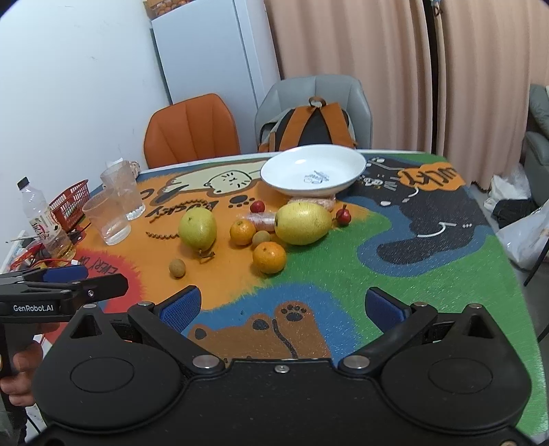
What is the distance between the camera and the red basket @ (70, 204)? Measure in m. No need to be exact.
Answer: approximately 0.60 metres
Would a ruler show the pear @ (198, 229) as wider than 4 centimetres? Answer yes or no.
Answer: yes
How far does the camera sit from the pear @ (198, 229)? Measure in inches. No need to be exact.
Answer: approximately 14 inches
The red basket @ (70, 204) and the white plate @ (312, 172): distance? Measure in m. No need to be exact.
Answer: approximately 0.73 metres
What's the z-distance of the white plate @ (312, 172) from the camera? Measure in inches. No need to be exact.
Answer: approximately 21 inches
